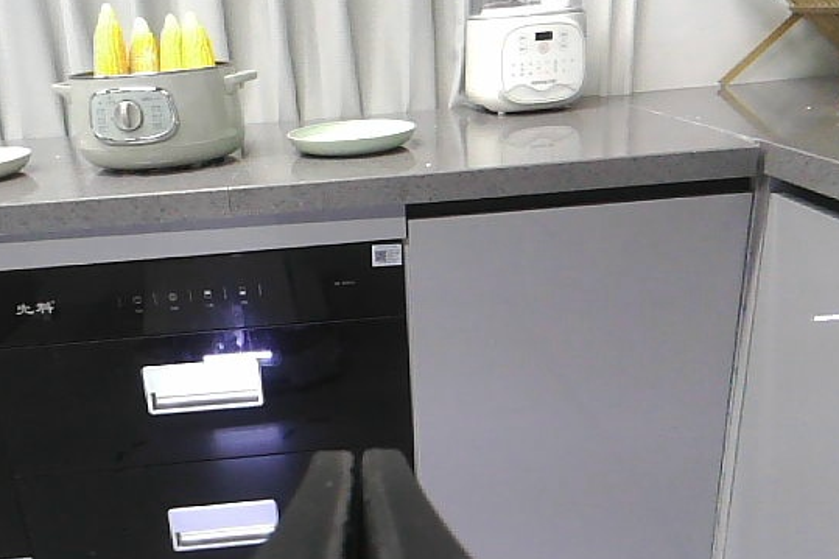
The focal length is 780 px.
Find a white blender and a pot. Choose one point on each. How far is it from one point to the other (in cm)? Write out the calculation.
White blender: at (526, 16), depth ~ 134.1 cm
Pot: at (150, 120), depth ~ 105.7 cm
Difference in the image plane ~ 62.1 cm
Depth difference = 134.1 - 105.7 = 28.4 cm
Distance = sqrt(difference in the image plane**2 + depth difference**2) = sqrt(62.1**2 + 28.4**2) = 68.3 cm
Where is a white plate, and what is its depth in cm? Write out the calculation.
Location: (382, 137)
Edges: (292, 141), (411, 134)
Size in the image = sqrt((411 - 292)**2 + (141 - 134)**2) = 119 px
True size ~ 17.5 cm
Distance = focal length * true size / size in the image = 780 * 17.5 / 119 = 114.7 cm
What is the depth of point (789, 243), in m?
0.959
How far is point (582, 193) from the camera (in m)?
1.014
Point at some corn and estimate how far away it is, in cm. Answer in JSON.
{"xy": [108, 39], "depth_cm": 116.7}
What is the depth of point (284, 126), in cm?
149.9
